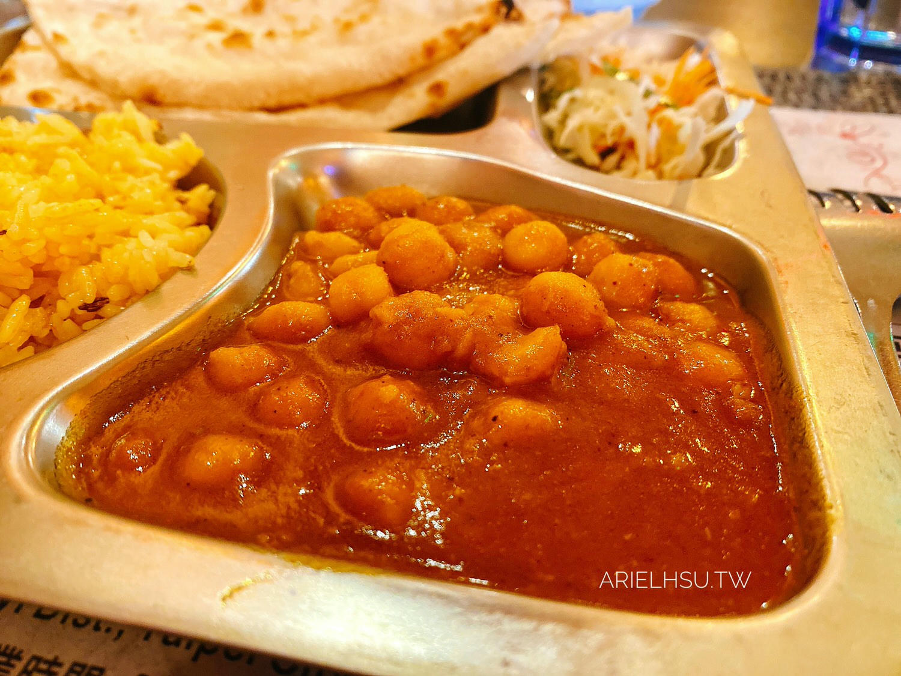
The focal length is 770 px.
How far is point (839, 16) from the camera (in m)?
0.272
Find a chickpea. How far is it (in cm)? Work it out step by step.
Pixel: (419, 331)
Edges: (373, 324), (464, 338)
Apparent size = sqrt((464 - 373)**2 + (338 - 324)**2) = 92 px
Real size ~ 1.4 cm
Depth = focal length * real size / apparent size = 770 * 1.4 / 92 = 11.7 cm
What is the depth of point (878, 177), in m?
0.181
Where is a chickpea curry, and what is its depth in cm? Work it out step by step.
Pixel: (474, 413)
Edges: (68, 450), (776, 434)
Apparent size = sqrt((776 - 68)**2 + (450 - 434)**2) = 708 px
Real size ~ 9.9 cm
Depth = focal length * real size / apparent size = 770 * 9.9 / 708 = 10.8 cm
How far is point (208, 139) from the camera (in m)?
0.165
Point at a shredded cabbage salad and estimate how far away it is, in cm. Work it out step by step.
Pixel: (643, 115)
Edges: (547, 100), (769, 102)
Apparent size = sqrt((769 - 547)**2 + (102 - 100)**2) = 222 px
Real size ~ 5.4 cm
Depth = focal length * real size / apparent size = 770 * 5.4 / 222 = 18.7 cm
